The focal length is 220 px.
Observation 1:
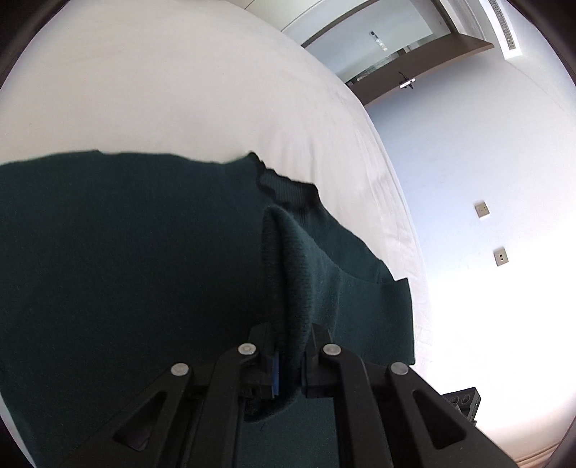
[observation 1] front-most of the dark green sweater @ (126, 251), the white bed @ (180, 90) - the dark green sweater
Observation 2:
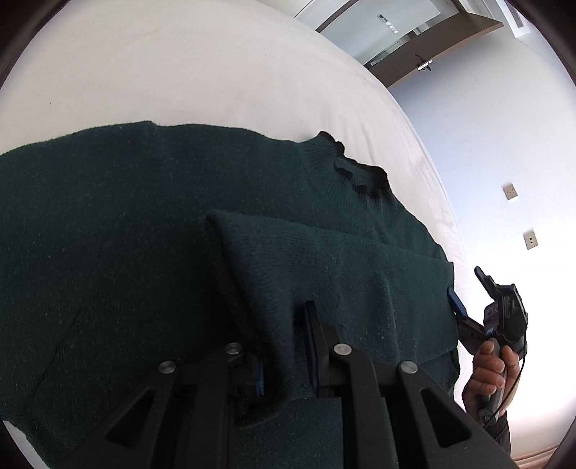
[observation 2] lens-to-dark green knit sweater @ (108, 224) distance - 0.068 m
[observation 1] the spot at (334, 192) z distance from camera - 0.290 m
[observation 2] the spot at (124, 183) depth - 0.077 m
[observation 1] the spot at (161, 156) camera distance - 0.121 m
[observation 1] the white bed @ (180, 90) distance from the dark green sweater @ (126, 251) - 0.182 m
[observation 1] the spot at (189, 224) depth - 0.122 m
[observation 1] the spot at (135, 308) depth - 0.087 m
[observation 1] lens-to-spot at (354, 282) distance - 0.230 m
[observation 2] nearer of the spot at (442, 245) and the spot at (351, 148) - the spot at (351, 148)
